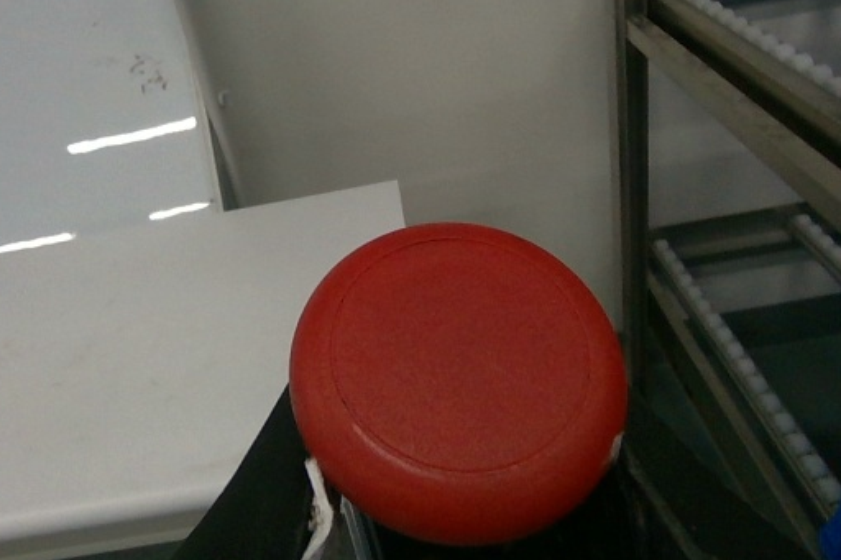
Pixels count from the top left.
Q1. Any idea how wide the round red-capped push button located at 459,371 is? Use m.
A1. approx. 0.03 metres

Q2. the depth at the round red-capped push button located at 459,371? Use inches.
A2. approx. 3 inches

